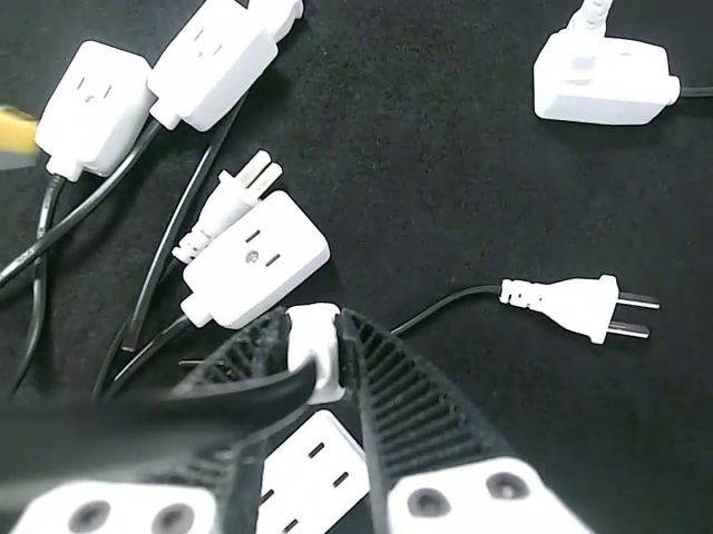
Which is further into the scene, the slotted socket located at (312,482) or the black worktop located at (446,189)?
The black worktop.
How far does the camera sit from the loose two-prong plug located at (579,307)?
18.0 centimetres.
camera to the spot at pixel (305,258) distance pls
17.9 centimetres.
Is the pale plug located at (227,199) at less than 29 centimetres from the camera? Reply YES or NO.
YES.
